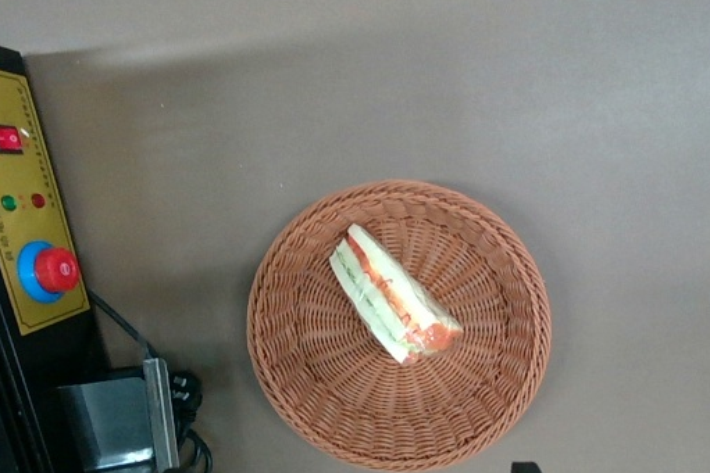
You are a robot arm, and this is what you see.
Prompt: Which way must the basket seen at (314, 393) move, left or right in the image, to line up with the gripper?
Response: Right.

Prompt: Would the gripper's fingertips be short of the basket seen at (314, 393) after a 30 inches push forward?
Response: No.

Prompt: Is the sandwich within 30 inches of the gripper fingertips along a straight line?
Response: Yes.

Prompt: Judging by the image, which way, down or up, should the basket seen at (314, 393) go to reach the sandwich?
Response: Up.

